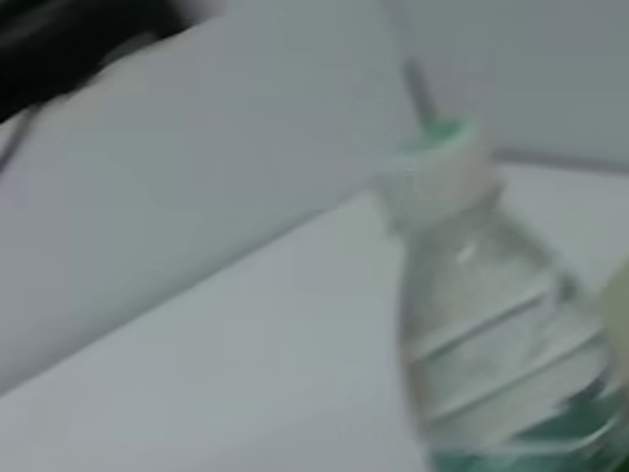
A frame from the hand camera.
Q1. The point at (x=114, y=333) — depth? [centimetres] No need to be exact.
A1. 95 centimetres from the camera.

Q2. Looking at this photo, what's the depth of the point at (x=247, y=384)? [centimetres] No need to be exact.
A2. The point at (x=247, y=384) sits about 78 centimetres away.

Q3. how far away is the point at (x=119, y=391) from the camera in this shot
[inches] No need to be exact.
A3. 33 inches or so.

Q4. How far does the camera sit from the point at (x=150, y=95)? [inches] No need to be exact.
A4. The camera is 37 inches from the point at (x=150, y=95).

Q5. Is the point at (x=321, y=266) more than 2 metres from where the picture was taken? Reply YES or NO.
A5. NO

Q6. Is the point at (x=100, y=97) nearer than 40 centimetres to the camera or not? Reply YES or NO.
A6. NO

